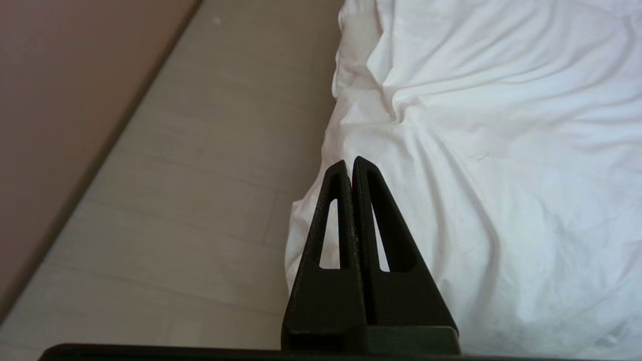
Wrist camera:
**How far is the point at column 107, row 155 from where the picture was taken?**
Approx. 1046 mm

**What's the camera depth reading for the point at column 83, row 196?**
Approx. 975 mm

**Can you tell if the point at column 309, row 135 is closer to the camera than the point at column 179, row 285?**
No

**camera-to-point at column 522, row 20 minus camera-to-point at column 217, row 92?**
Approx. -436 mm

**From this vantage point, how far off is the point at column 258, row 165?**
Approx. 1163 mm

